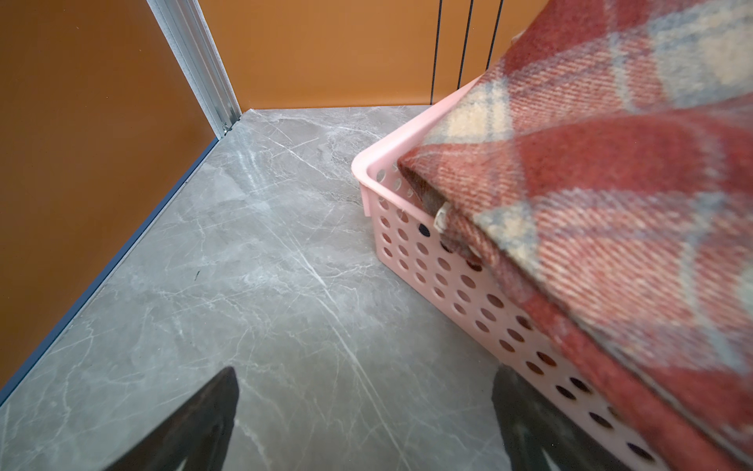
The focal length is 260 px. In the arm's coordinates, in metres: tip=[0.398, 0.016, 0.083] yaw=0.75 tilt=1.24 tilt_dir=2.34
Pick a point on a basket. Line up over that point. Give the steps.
Basket: at (431, 265)
Spot straight below the gripper: (373, 425)
Gap right in the image ≈ 0.039 m
Gap up in the image ≈ 0.065 m
Image right, in the arm's axes = (cos(yaw), sin(yaw)) = (cos(0.75), sin(0.75)) = (0.732, 0.682)
Image up, in the arm's axes = (-sin(yaw), cos(yaw)) = (-0.682, 0.732)
Move = gap right × image right + gap up × image up = 0.039 × (0.732, 0.682) + 0.065 × (-0.682, 0.732) = (-0.016, 0.074) m
New position = tip + move = (0.398, 0.016) + (-0.016, 0.074) = (0.382, 0.090) m
Distance to move = √((-0.016)² + 0.074²) = 0.076 m
Lined up already (within 0.02 m)? 0.076 ≥ 0.02, so no
